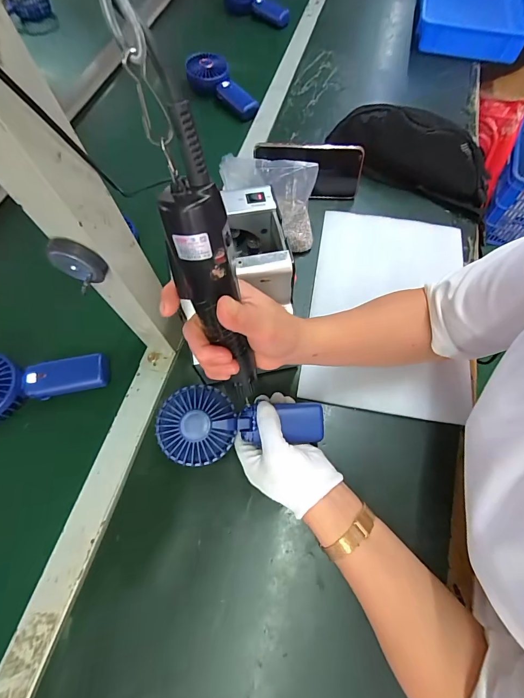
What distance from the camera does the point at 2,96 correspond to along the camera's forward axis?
174 mm

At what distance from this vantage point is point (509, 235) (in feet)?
4.02

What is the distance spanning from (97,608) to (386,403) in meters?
0.38

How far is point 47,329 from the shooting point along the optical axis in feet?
2.02

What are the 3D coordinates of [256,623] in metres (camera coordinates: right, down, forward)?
(-0.003, 0.274, 0.344)

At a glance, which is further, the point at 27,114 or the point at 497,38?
the point at 497,38

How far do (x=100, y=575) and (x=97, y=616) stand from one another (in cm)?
3.5

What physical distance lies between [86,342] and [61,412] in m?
0.13

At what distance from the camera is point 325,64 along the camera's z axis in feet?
2.33

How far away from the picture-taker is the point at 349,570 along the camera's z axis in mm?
311

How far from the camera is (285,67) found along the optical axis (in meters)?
0.70

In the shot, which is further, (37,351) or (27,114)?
(37,351)

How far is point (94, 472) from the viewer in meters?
0.40

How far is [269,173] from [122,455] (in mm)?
402

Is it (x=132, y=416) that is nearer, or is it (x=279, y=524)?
(x=279, y=524)

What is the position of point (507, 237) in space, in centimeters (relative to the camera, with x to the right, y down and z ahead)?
(97.8, -44.5, 123.7)

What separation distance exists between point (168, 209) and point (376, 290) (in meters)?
0.54

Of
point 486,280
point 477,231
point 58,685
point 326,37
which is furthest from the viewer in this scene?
point 326,37

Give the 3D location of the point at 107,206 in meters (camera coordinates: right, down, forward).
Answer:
(-0.115, -0.109, 0.261)

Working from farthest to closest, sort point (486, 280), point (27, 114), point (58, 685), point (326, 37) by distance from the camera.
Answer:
point (326, 37)
point (58, 685)
point (486, 280)
point (27, 114)

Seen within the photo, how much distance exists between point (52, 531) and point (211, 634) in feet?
1.11

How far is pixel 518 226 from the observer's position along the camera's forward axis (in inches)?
46.86

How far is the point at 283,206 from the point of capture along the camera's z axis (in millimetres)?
521
